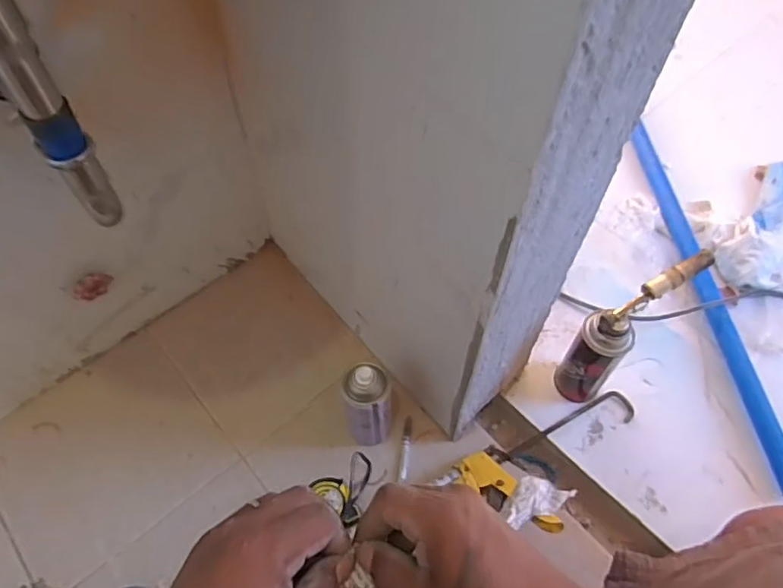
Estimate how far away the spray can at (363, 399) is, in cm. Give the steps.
Opposite edges: (361, 362), (375, 445)
True span ≈ 11.4 cm
Apparent span = √((375 - 361)² + (445 - 362)²) = 84 px
Focal length ≈ 580 px
Depth = focal length × true span / apparent span = 580 × 11.4 / 84 = 78.7 cm
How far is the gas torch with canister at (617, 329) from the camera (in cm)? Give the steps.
Opposite edges: (706, 249), (570, 401)
True span ≈ 27.7 cm
Apparent span = √((706 - 570)² + (401 - 249)²) = 204 px
Depth = focal length × true span / apparent span = 580 × 27.7 / 204 = 78.8 cm
